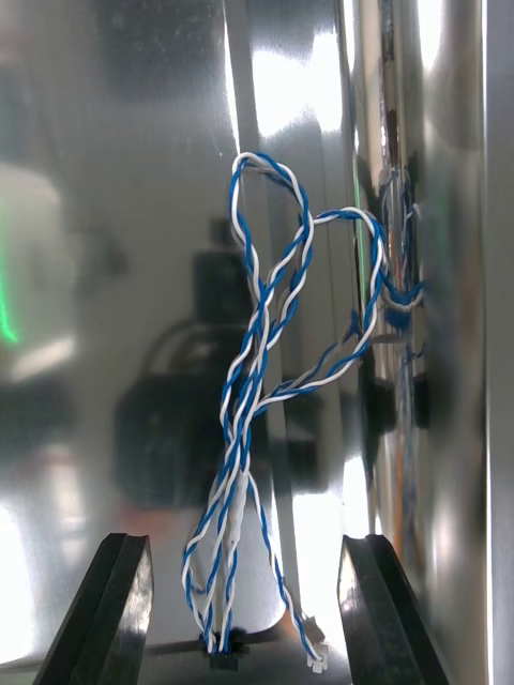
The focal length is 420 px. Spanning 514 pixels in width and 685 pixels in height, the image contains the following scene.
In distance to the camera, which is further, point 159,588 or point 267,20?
point 159,588

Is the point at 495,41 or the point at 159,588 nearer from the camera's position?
the point at 495,41

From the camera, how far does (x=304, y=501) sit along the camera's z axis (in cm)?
12.5

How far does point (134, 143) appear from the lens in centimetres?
10.7

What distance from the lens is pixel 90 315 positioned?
11.4cm

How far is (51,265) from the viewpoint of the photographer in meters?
0.111

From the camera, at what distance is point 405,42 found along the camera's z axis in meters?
0.096

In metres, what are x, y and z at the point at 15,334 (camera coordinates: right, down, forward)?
(-0.063, -0.002, 0.114)

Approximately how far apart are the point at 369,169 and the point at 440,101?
0.87 inches

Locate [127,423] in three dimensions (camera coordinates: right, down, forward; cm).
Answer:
(-3.4, 2.3, 11.9)

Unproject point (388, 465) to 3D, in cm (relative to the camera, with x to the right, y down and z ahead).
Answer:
(4.0, 3.5, 12.1)

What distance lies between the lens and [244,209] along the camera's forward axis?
0.364ft

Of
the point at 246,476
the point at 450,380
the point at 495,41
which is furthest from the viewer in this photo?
the point at 246,476

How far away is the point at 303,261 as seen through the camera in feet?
0.371

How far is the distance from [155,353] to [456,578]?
0.321 feet

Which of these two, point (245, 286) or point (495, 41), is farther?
point (245, 286)

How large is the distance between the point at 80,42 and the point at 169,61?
0.072 ft

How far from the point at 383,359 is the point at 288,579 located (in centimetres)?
7.4

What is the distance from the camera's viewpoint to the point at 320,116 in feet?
0.354

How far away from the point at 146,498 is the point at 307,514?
4.8 centimetres

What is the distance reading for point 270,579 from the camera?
0.420 feet

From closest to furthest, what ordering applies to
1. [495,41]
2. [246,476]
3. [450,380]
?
[495,41] < [450,380] < [246,476]

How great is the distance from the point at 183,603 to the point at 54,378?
0.259ft
